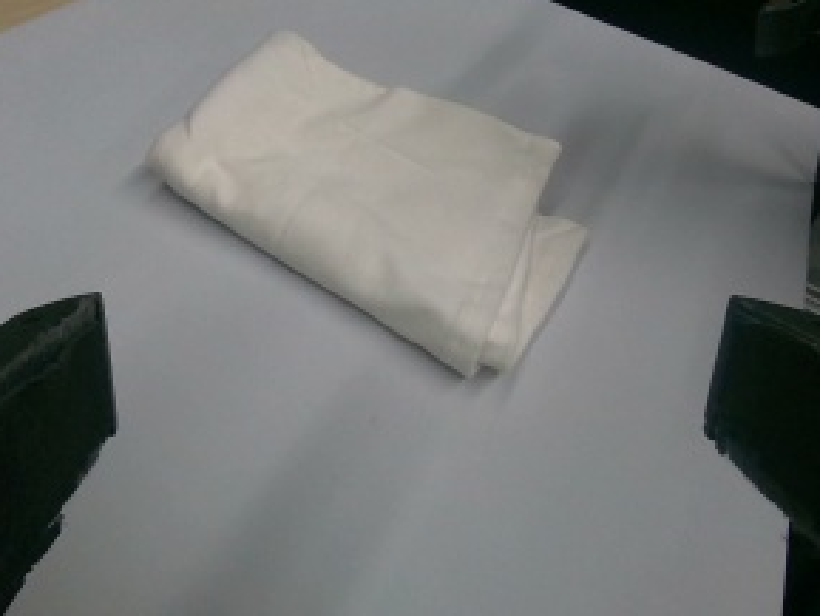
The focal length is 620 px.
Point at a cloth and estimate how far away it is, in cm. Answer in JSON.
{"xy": [378, 220], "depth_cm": 30.2}
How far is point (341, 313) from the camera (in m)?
0.29
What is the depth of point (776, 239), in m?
0.38
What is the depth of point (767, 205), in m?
0.40
